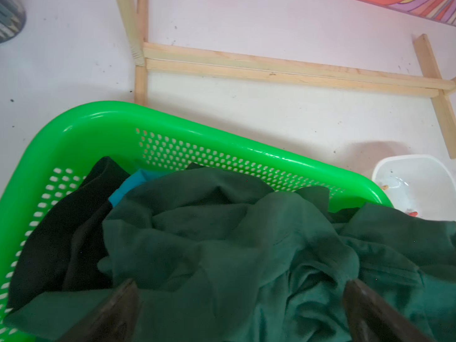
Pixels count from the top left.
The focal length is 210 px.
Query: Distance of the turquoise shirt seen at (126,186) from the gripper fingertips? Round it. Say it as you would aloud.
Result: sixteen centimetres
